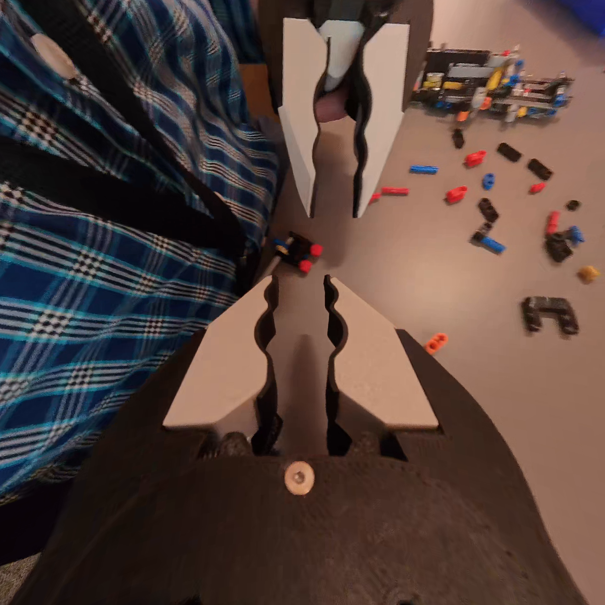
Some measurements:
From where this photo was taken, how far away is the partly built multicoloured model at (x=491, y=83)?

23.7 cm

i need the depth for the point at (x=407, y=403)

6.8 cm

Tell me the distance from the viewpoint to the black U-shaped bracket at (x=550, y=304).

16.5 cm

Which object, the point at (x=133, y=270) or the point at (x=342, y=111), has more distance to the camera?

The point at (x=342, y=111)

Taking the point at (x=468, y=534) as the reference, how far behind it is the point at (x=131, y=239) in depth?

6.1 cm

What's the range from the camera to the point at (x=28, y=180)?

7.4 cm

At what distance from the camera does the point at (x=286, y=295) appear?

20.0 cm

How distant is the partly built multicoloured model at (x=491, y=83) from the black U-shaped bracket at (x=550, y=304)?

21.9 cm

